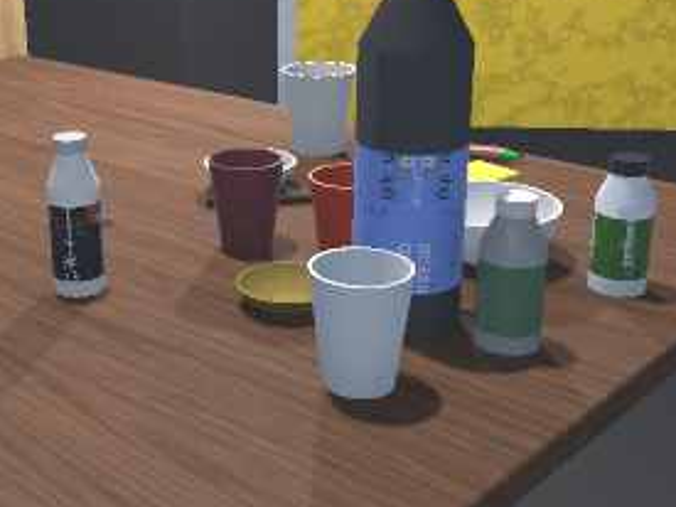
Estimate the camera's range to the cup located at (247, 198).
100.3 centimetres.

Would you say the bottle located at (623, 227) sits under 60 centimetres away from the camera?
Nope.

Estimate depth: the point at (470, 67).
81.4 centimetres.

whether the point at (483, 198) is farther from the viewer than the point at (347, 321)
Yep.

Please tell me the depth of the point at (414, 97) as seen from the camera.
79.7 centimetres.

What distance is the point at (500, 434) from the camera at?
74.9 centimetres.

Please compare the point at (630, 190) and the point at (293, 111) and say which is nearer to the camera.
The point at (630, 190).

